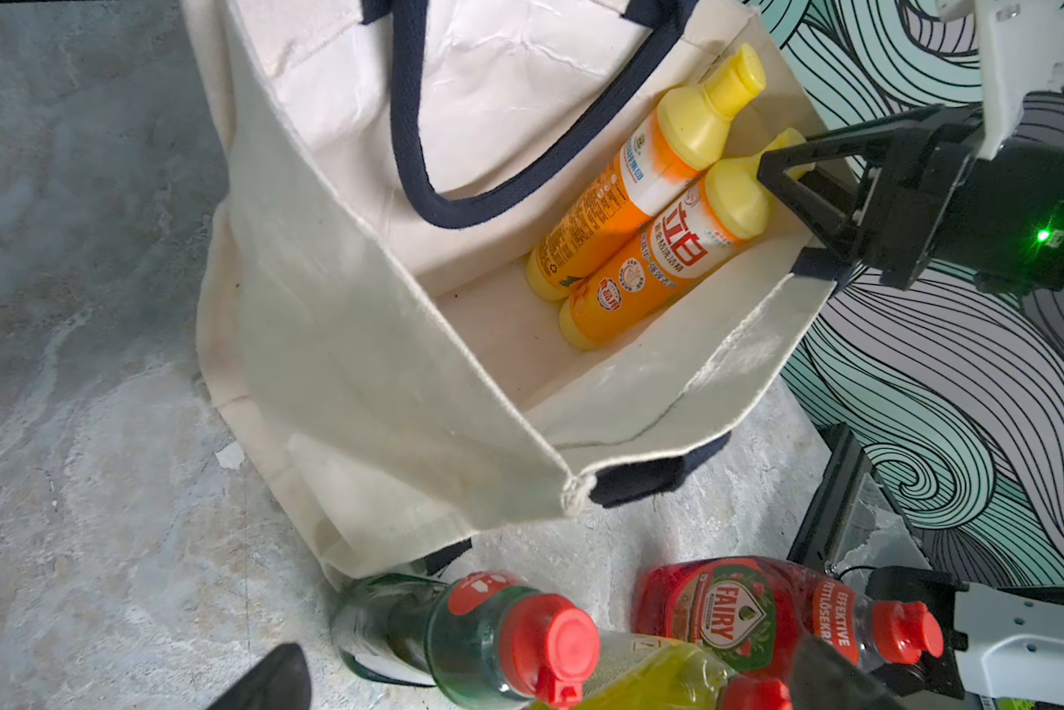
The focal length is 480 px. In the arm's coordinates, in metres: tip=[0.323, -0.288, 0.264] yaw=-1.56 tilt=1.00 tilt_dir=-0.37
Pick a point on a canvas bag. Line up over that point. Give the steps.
Canvas bag: pixel (335, 305)
Where the gripper would land: (390, 636)
Error right in the picture: about -0.049 m
Error up in the picture: about 0.085 m
Picture right, in the arm's axes = (cos(yaw), sin(yaw)) = (cos(-1.56), sin(-1.56)) = (0.011, -1.000)
Picture up, in the arm's axes = (-sin(yaw), cos(yaw)) = (1.000, 0.011)
Move = error right * picture right + error up * picture up = -0.049 * (0.011, -1.000) + 0.085 * (1.000, 0.011) = (0.084, 0.050) m
New position = tip + move = (0.323, -0.288) + (0.084, 0.050) = (0.407, -0.238) m
Distance to move = sqrt(0.084^2 + 0.050^2) = 0.098 m
Already lined up (within 0.02 m)? 0.098 >= 0.02, so no
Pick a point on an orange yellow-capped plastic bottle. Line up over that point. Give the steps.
Orange yellow-capped plastic bottle: pixel (675, 143)
Where the gripper would land: (390, 636)
Error right in the picture: about 0.136 m
Error up in the picture: about 0.278 m
Picture right, in the arm's axes = (cos(yaw), sin(yaw)) = (cos(-1.56), sin(-1.56)) = (0.011, -1.000)
Picture up, in the arm's axes = (-sin(yaw), cos(yaw)) = (1.000, 0.011)
Move = error right * picture right + error up * picture up = 0.136 * (0.011, -1.000) + 0.278 * (1.000, 0.011) = (0.279, -0.133) m
New position = tip + move = (0.323, -0.288) + (0.279, -0.133) = (0.602, -0.421) m
Distance to move = sqrt(0.279^2 + (-0.133)^2) = 0.309 m
Already lined up (within 0.02 m)? 0.309 >= 0.02, so no
